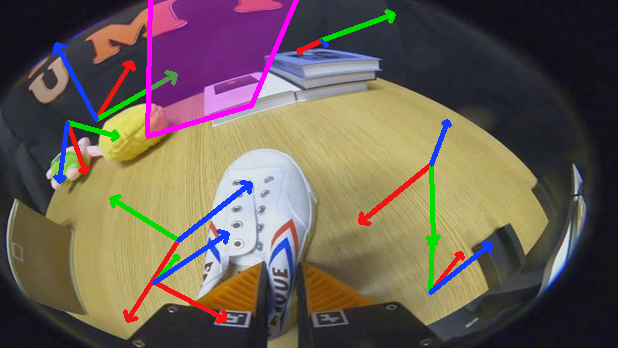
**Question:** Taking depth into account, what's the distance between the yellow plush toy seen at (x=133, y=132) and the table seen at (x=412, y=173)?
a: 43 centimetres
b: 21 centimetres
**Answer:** a

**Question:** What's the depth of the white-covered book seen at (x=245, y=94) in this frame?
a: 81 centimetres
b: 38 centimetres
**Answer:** b

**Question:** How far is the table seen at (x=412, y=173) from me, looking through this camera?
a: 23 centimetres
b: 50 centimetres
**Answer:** a

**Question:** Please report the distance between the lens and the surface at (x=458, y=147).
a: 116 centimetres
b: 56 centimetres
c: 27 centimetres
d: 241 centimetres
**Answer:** c

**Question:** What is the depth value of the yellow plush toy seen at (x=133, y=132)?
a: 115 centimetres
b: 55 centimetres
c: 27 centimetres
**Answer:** c

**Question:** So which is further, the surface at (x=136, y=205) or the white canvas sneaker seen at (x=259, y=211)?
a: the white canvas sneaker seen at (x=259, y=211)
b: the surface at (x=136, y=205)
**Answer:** b

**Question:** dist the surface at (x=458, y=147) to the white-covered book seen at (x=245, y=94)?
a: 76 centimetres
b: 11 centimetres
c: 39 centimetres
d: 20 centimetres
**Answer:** c

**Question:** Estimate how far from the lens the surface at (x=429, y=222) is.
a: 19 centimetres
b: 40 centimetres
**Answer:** a

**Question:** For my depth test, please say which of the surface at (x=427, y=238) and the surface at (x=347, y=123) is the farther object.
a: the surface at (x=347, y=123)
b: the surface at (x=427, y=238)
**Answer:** a

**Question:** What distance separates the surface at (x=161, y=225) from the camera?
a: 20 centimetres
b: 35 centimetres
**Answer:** a

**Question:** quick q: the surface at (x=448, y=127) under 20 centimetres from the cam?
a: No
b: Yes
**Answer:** a

